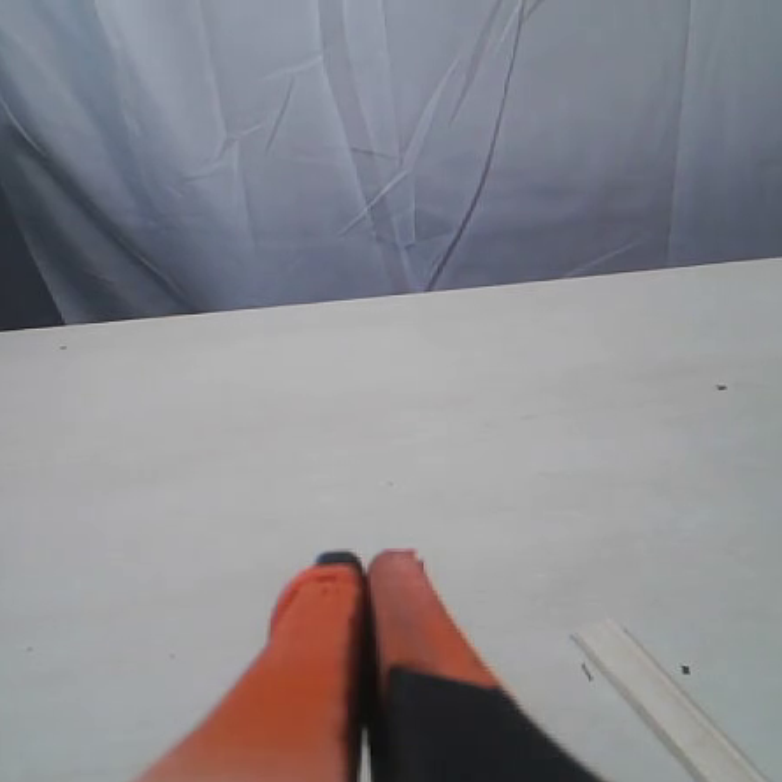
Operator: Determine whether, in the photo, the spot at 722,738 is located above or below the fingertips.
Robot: below
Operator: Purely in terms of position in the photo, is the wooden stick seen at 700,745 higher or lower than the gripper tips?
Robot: lower
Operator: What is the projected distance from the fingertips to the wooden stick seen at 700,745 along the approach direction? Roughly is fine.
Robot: ~15 cm
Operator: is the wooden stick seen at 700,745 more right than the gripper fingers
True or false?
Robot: true
